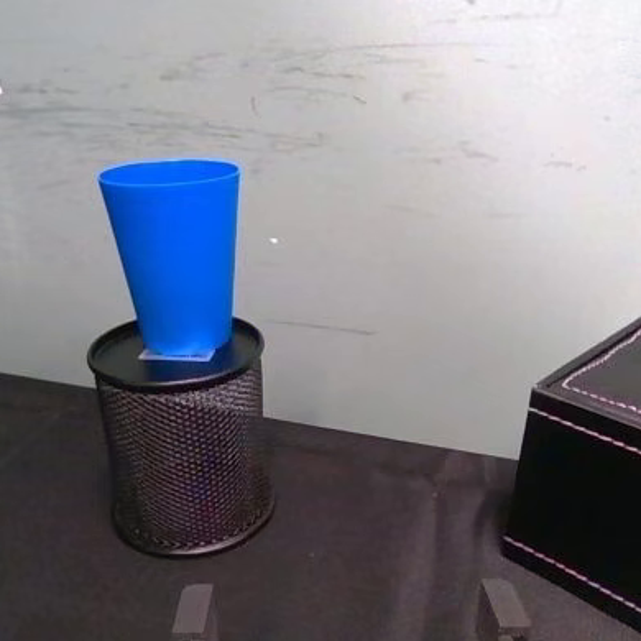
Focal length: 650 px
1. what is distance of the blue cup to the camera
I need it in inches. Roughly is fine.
Roughly 11 inches
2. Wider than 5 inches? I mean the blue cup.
No
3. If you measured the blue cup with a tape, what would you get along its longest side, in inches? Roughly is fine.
Roughly 4 inches
